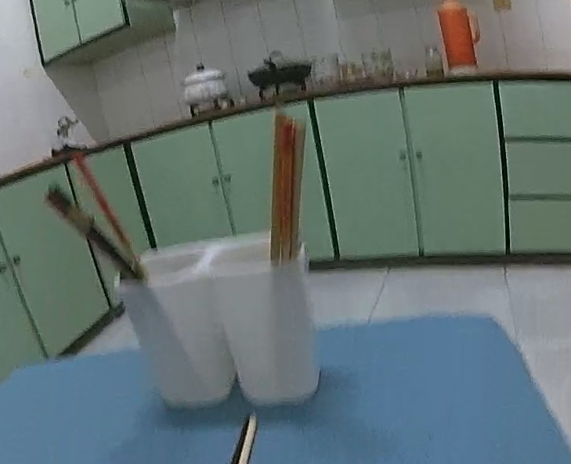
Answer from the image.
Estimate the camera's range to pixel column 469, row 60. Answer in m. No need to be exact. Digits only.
1.72
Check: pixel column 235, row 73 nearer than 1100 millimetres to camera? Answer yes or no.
No.
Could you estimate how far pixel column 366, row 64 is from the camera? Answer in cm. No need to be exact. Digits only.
190
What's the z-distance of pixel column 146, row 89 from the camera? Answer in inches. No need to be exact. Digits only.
107
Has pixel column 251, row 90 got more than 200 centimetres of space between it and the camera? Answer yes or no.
Yes.
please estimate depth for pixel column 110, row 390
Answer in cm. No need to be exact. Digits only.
43
